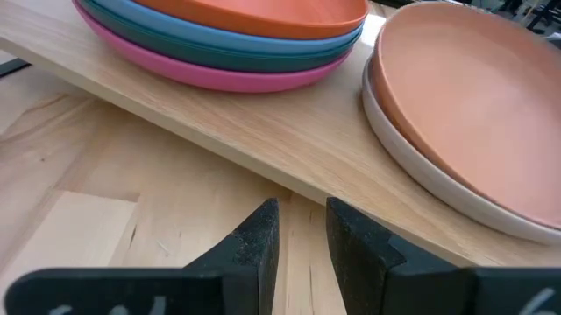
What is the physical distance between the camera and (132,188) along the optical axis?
0.566ft

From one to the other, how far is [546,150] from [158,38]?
253 mm

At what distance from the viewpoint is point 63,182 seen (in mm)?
164

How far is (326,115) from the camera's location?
18.2 centimetres

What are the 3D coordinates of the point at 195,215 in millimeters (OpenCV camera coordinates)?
(-51, 35, 172)

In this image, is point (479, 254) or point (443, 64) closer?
point (479, 254)

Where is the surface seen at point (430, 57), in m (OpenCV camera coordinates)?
(0.117, -0.079, 0.219)

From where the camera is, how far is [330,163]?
0.511 feet

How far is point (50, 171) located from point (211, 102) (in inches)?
4.10

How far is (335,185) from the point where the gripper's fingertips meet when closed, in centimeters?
4.2

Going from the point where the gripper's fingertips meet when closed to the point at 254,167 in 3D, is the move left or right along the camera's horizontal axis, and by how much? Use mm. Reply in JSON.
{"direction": "left", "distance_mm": 24}

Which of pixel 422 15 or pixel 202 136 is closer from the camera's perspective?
pixel 202 136

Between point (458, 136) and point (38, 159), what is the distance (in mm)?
262

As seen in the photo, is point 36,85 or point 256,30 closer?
point 256,30

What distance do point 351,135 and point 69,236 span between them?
0.540ft

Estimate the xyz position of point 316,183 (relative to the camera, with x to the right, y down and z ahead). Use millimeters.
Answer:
(18, 13, 145)

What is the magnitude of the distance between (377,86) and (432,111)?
50 millimetres

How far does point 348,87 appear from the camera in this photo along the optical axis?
0.687 feet

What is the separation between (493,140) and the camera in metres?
0.190

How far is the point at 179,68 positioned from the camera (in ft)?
0.478

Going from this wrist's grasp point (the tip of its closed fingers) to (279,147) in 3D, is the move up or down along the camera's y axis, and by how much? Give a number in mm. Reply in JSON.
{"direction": "up", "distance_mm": 24}

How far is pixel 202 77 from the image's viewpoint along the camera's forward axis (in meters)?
0.150

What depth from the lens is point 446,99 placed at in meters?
0.201

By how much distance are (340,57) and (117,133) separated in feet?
0.527

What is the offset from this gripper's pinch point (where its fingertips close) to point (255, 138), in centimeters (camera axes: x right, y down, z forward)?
(-2.4, -2.9, 4.6)
